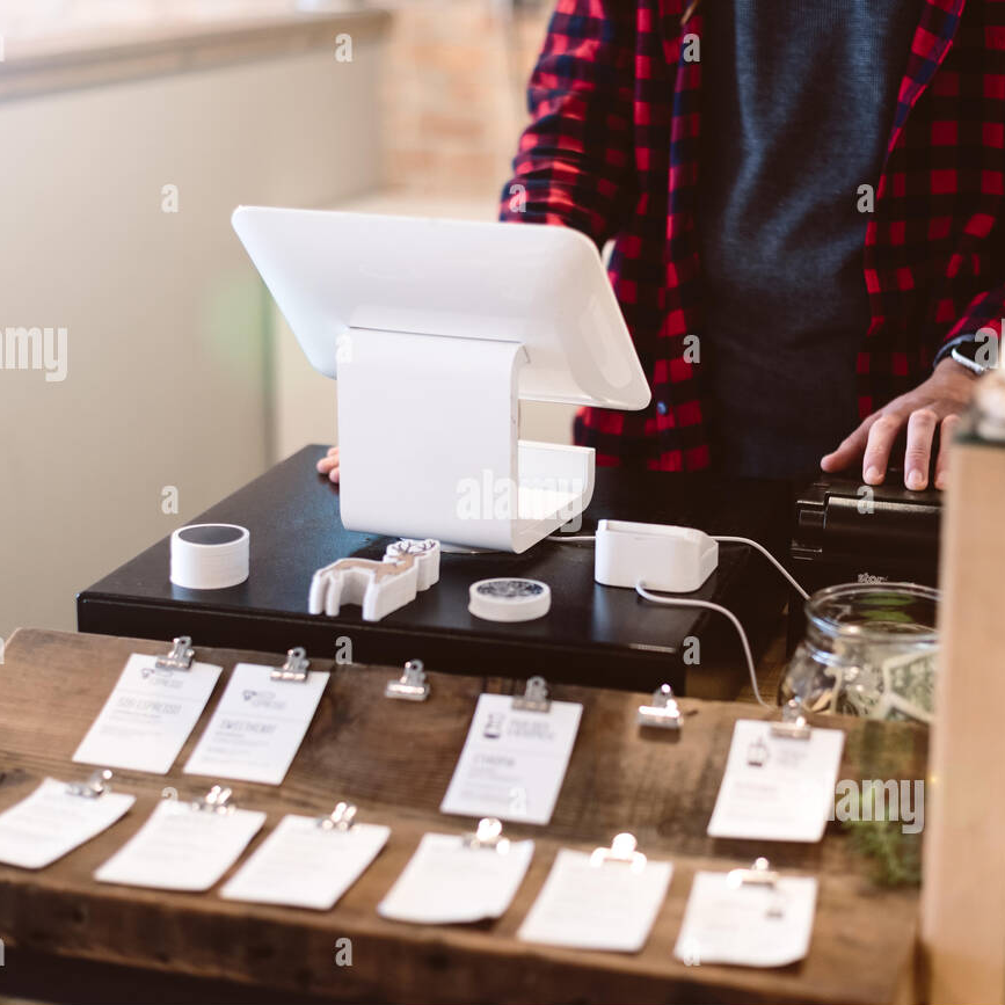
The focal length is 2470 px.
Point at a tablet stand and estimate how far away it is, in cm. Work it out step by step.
Pixel: (448, 442)
Edges: (336, 355), (562, 523)
Size in the image = sqrt((562 - 336)^2 + (523 - 355)^2) = 282 px
Physical size: about 19.8 cm
Distance from the camera = focal length * physical size / size in the image = 2470 * 19.8 / 282 = 173.4 cm
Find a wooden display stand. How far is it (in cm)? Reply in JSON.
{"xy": [325, 774], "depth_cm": 151.6}
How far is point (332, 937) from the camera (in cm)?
135.9
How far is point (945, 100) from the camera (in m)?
2.108
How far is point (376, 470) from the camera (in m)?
1.749
